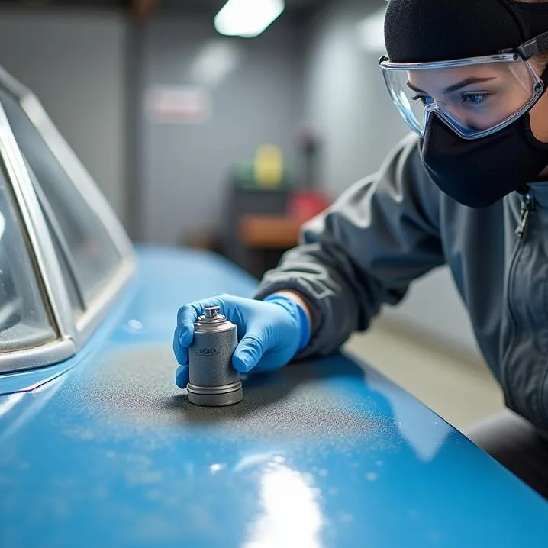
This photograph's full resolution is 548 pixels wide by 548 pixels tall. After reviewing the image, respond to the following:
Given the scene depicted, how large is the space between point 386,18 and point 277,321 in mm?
520

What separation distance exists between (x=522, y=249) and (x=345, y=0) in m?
6.28

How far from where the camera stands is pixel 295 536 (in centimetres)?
69

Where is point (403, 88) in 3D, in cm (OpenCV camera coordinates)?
(22, -32, 132)

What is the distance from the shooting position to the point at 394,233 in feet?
5.11

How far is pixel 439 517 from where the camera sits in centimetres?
74

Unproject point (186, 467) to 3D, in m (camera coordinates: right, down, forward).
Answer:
(-0.09, 0.20, 0.83)

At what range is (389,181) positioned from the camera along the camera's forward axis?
1566 mm

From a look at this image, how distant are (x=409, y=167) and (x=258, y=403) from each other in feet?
2.18

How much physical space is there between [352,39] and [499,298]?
582 cm

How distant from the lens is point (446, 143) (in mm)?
1218

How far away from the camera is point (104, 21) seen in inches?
329

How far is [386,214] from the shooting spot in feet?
5.11

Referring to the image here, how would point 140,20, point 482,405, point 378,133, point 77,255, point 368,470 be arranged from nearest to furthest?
point 368,470
point 77,255
point 482,405
point 378,133
point 140,20

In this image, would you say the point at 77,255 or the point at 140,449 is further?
the point at 77,255

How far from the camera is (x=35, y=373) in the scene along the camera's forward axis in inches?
44.1

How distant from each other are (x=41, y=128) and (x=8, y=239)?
1.00m

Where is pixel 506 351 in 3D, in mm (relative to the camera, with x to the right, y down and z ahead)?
(408, 136, 1378)

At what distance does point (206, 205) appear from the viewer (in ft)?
28.3

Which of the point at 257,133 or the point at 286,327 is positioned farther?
the point at 257,133

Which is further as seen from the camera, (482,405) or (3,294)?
(482,405)

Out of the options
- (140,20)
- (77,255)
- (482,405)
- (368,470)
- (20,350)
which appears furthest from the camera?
(140,20)

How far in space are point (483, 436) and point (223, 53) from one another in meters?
7.57
